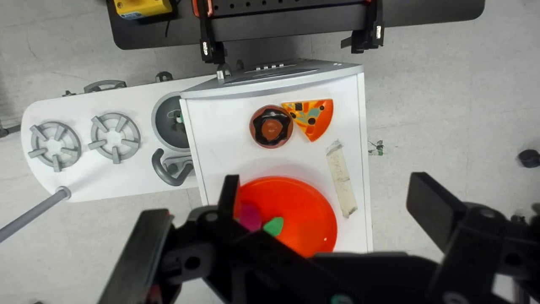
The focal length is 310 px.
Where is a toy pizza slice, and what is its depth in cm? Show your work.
Position in the image: (310, 112)
Edge pixels: (307, 101), (310, 141)
Size in pixels = √((310 − 307)² + (141 − 101)²) = 40 px
Real size ≈ 5.6 cm
Depth = focal length × real size ÷ size in pixels = 310 × 5.6 ÷ 40 = 43.4 cm
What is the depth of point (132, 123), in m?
0.829
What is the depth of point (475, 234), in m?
0.097
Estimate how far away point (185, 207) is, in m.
1.398
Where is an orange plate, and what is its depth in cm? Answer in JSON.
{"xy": [284, 197], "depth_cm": 47.2}
